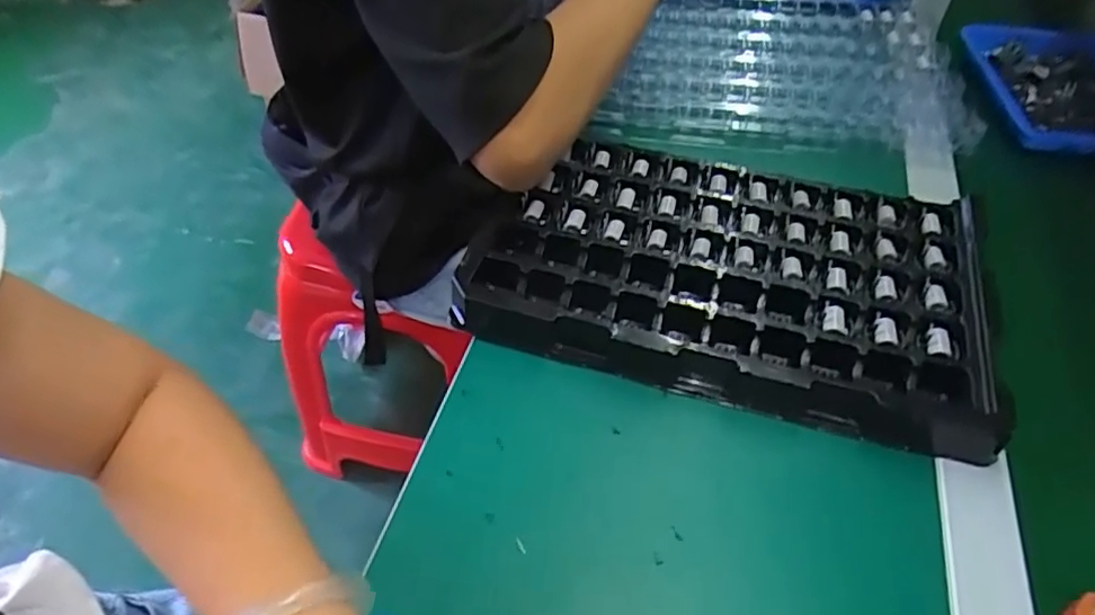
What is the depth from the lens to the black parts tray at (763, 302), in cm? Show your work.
Edges: (453, 291), (1011, 404)
Actual size across the line of sight ≈ 40.7 cm
Apparent size = √((1011 - 453)² + (404 - 291)²) = 569 px
Focal length ≈ 690 px
Depth = focal length · actual size / apparent size = 690 · 40.7 / 569 = 49.4 cm
